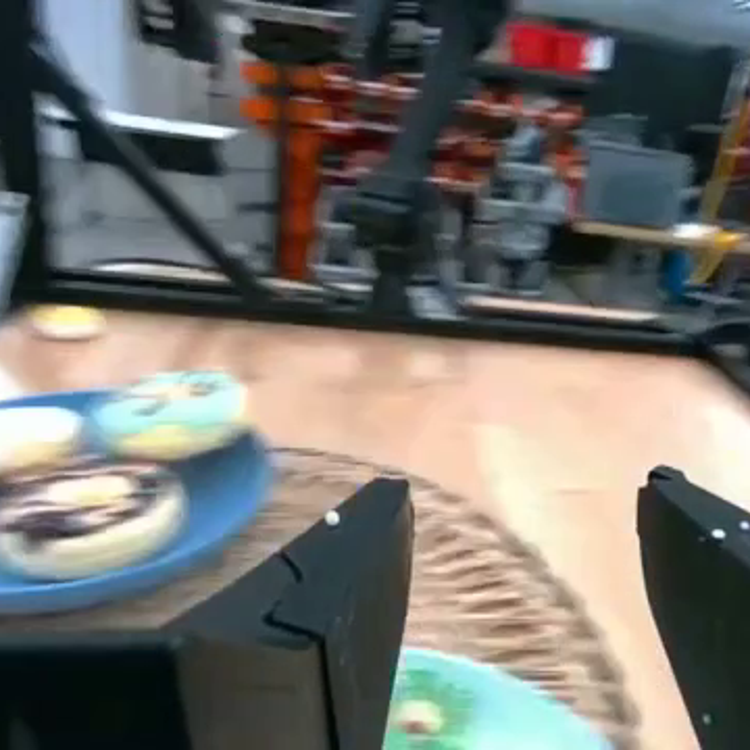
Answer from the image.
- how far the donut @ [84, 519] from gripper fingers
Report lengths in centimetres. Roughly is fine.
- 27 cm
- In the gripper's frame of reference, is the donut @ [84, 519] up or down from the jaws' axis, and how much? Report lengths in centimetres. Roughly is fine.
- 11 cm down
